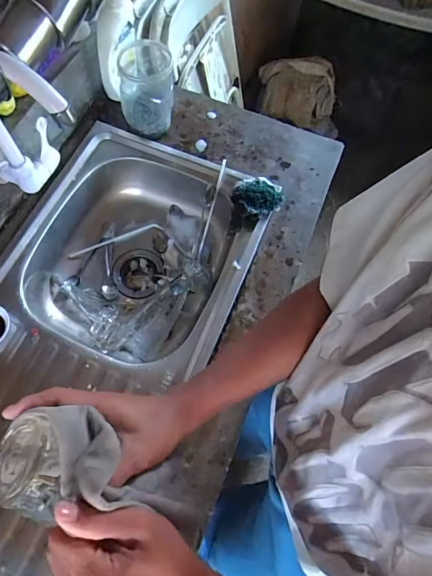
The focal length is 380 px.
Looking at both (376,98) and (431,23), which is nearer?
(431,23)

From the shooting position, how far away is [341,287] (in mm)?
416

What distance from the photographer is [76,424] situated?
30.6 cm

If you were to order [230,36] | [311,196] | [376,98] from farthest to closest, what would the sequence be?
1. [376,98]
2. [230,36]
3. [311,196]

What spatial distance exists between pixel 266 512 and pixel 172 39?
1281 mm

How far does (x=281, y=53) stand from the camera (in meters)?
1.88

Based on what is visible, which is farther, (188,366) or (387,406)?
(188,366)

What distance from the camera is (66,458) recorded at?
0.956 feet

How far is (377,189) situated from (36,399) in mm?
388

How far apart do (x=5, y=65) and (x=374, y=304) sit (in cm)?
41.2

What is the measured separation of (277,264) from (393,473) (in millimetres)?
414

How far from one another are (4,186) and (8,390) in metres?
0.34

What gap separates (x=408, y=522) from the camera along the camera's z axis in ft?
0.95

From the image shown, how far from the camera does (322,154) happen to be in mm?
773

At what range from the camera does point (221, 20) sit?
1055 mm

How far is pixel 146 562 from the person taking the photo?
280 millimetres

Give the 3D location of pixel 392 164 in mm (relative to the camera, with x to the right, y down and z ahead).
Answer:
(875, -634, 2012)

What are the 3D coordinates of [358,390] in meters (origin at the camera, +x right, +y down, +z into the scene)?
(0.111, 0.081, 0.329)

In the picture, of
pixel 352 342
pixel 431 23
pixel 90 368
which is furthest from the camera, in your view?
pixel 431 23

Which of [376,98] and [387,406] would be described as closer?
[387,406]

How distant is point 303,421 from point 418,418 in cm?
15.2

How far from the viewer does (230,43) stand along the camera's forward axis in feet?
3.79

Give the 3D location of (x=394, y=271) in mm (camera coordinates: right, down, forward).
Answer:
(136, -14, 316)
